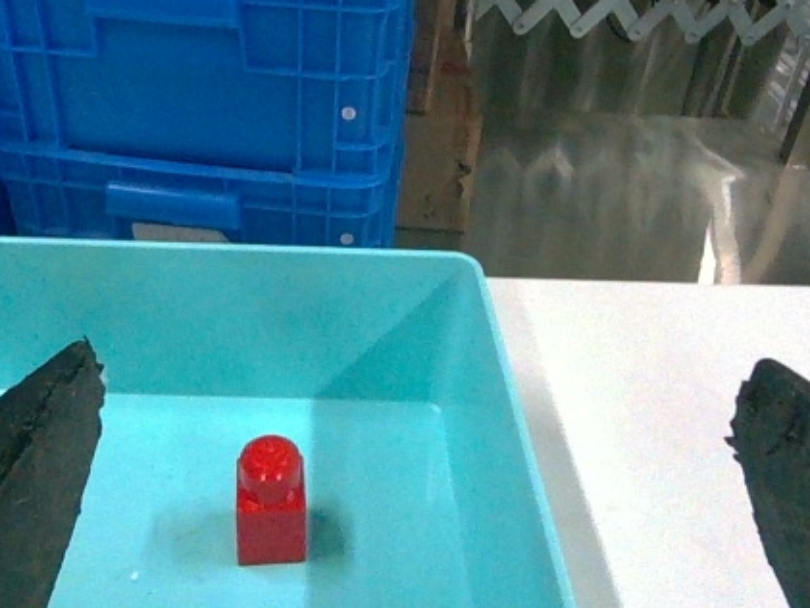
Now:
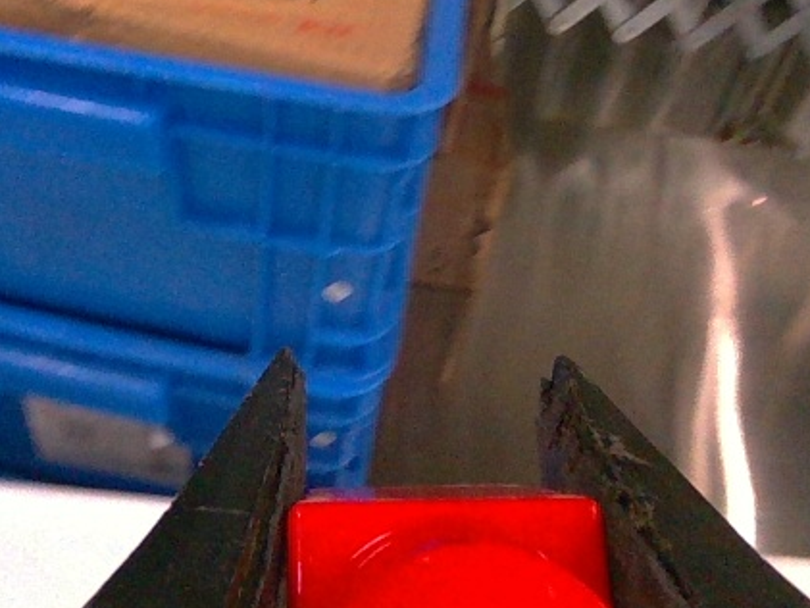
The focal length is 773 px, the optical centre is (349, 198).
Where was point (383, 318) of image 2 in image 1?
[380, 137]
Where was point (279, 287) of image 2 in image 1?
[311, 113]
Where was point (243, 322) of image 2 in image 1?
[289, 146]
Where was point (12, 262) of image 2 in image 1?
[133, 119]
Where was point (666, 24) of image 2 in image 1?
[612, 20]
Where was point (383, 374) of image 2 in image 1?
[382, 179]
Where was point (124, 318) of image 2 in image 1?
[207, 155]
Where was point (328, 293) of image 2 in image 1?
[343, 113]
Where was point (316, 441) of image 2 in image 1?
[342, 238]
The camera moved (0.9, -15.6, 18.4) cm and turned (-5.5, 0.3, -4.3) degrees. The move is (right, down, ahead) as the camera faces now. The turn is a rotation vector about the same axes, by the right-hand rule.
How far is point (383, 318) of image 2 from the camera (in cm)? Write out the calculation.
In image 1: (380, 137)
Lens distortion: small
Corrected for the turn = (380, 137) rotated by (5.5, -0.3, 4.3) degrees = (384, 64)
Shift in y = 64 − 318 = -254 px
Pixels from centre = 64 − 198 = -134 px
Depth = (focal length × move down − pixels from centre × move ahead) / shift = (773 × (-15.6) − (-134) × 18.4) / (-254) = (-12058.8 − (-2465.6)) / (-254) = -9593.2 / (-254) = 37.8 cm
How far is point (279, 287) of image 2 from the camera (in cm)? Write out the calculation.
In image 1: (311, 113)
Lens distortion: small
Corrected for the turn = (311, 113) rotated by (5.5, -0.3, 4.3) degrees = (316, 34)
Shift in y = 34 − 287 = -253 px
Pixels from centre = 34 − 198 = -164 px
Depth = (focal length × move down − pixels from centre × move ahead) / shift = (773 × (-15.6) − (-164) × 18.4) / (-253) = (-12058.8 − (-3017.6)) / (-253) = -9041.2 / (-253) = 35.7 cm
